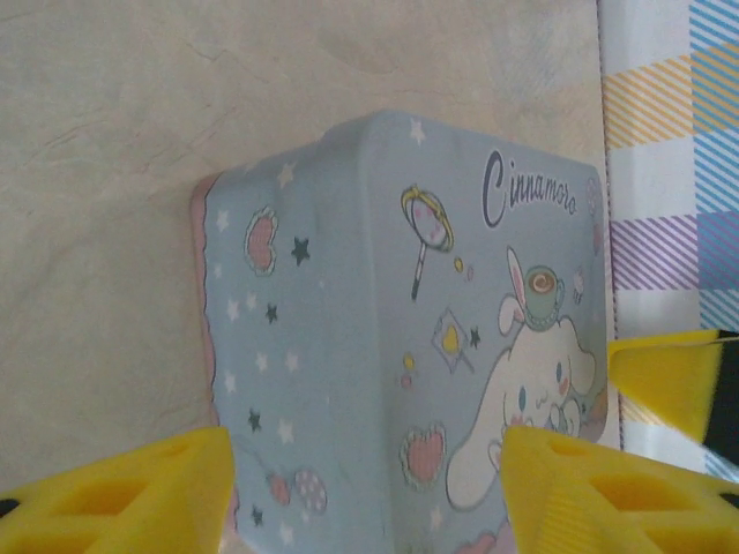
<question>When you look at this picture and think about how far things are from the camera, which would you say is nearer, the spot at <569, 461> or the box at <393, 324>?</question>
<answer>spot at <569, 461></answer>
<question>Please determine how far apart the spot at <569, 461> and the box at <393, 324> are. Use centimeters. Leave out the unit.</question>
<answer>4</answer>
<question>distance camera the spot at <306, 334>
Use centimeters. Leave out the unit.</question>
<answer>11</answer>
